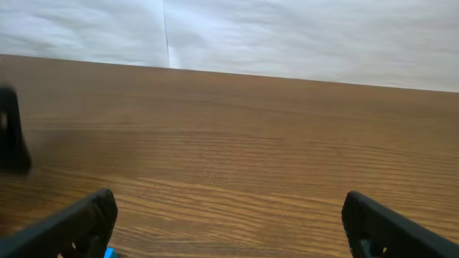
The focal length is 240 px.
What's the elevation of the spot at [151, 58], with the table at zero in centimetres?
2.4 cm
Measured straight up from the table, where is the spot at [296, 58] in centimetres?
5.3 cm
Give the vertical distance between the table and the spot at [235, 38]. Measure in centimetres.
8.9 cm
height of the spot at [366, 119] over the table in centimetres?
0.0 cm
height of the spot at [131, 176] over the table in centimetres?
0.0 cm
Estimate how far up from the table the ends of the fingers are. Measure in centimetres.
15.6 cm
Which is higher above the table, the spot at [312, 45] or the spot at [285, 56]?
the spot at [312, 45]
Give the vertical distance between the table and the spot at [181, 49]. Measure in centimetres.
5.3 cm
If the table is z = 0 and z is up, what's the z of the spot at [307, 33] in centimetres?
11.2 cm
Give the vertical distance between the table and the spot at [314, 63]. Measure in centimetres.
4.3 cm
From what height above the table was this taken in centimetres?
23.9 cm
